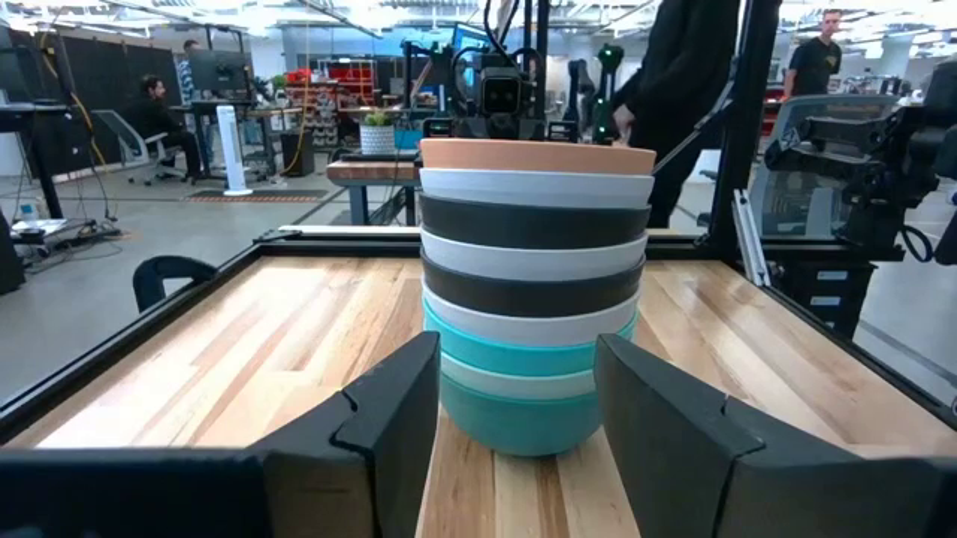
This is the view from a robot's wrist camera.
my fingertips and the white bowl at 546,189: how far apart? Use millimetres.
145
